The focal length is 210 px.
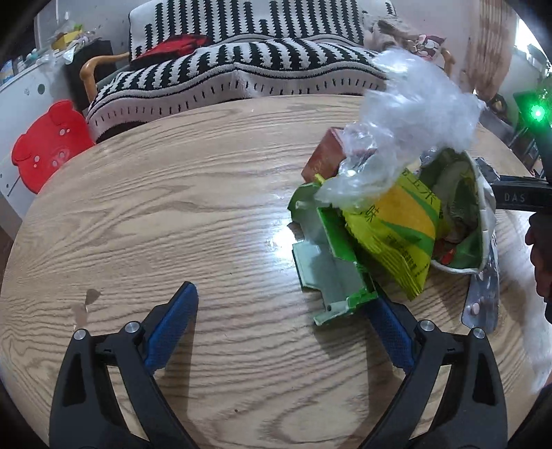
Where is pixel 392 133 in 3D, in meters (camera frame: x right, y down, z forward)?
(0.051, -0.040, 0.079)

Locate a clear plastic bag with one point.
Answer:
(414, 114)

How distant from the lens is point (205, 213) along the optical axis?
0.504 ft

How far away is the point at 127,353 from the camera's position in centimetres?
5.0

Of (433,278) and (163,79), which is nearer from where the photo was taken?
(433,278)

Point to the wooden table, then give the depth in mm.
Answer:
(172, 207), 159 mm

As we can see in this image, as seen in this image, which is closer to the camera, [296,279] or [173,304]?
[173,304]

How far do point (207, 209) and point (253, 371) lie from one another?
0.384 ft

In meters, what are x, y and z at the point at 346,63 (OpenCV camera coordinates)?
(0.240, -0.550, 0.547)

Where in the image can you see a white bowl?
(483,221)

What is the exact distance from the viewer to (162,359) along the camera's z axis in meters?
0.063

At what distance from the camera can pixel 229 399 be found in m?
0.081

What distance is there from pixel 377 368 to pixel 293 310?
6.1 cm

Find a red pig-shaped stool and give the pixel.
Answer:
(48, 141)

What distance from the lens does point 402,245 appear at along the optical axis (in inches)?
3.39

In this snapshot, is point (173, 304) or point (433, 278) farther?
point (433, 278)

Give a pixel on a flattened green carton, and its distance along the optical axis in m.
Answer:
[328, 272], 0.116 m

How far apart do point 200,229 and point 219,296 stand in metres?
0.052

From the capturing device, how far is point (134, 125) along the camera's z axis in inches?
22.35

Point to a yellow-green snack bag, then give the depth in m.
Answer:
(396, 235), 0.088 m

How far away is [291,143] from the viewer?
0.207m

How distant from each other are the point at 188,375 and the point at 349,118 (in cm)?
31.3

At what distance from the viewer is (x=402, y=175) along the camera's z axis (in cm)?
9.8
